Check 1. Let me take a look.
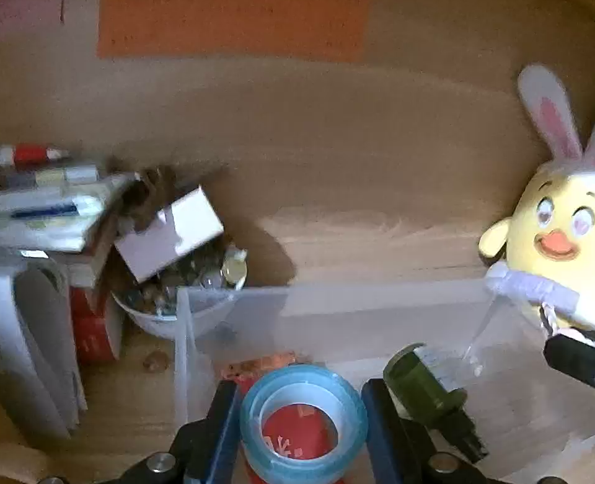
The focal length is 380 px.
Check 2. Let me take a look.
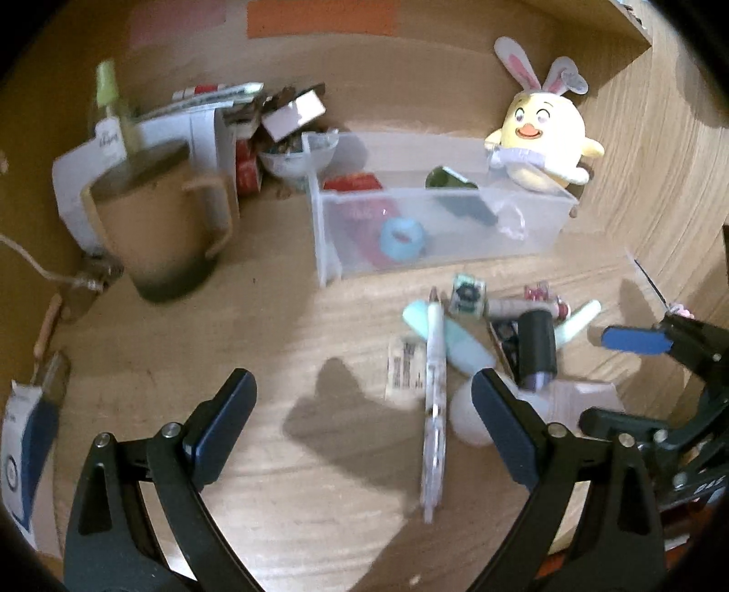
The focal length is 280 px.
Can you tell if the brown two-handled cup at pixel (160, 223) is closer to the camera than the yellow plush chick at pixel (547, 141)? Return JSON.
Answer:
{"answer": true}
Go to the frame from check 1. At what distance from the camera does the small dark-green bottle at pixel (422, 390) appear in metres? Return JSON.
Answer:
{"answer_m": 0.230}
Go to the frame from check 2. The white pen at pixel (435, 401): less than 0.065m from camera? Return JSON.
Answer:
{"answer": false}
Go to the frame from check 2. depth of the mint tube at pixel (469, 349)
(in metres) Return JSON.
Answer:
{"answer_m": 0.167}
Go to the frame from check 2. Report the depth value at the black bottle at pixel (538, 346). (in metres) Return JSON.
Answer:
{"answer_m": 0.146}
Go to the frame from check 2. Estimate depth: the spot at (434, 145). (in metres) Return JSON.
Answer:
{"answer_m": 0.302}
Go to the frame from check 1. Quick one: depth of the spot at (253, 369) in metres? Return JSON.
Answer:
{"answer_m": 0.237}
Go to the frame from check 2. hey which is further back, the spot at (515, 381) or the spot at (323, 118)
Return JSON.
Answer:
{"answer": "spot at (323, 118)"}
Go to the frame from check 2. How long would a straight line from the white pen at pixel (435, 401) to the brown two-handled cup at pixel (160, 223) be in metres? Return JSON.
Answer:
{"answer_m": 0.209}
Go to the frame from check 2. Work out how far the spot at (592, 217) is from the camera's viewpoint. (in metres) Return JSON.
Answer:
{"answer_m": 0.352}
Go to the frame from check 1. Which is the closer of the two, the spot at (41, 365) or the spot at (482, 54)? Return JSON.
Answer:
{"answer": "spot at (41, 365)"}
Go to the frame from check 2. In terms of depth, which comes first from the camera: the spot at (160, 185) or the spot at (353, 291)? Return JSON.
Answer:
{"answer": "spot at (160, 185)"}
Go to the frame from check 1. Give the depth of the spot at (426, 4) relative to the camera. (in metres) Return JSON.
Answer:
{"answer_m": 0.270}
